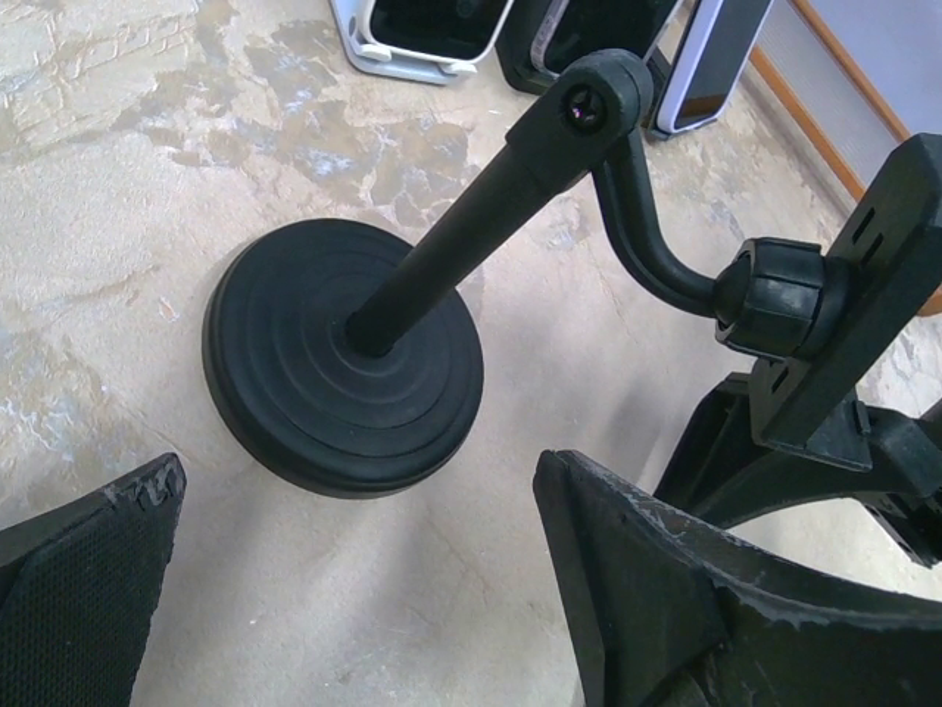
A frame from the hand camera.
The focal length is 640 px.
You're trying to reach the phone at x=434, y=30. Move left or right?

In this image, the phone at x=434, y=30 sits on the gripper's right.

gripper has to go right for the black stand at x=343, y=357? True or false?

False.

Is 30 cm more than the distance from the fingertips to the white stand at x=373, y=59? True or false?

True.

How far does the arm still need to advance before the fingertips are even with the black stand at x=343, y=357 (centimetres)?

The approach depth from the fingertips to the black stand at x=343, y=357 is about 7.3 cm.

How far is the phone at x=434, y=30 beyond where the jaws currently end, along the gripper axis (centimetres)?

The approach-axis offset between the TCP and the phone at x=434, y=30 is 24.2 cm.

